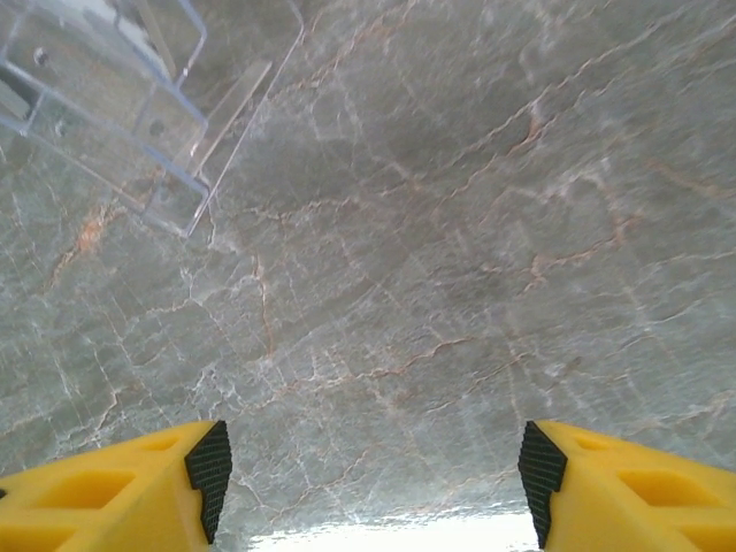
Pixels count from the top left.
is the point at 320,422 further away than 26 centimeters from cam
A: No
B: Yes
Answer:
A
is the point at 473,167 further away than 7 centimeters from cam
A: No
B: Yes
Answer:
B
is the point at 568,477 further away than 13 centimeters from cam
A: No
B: Yes
Answer:
A
is the point at 369,253 further away than 23 centimeters from cam
A: Yes
B: No
Answer:
B
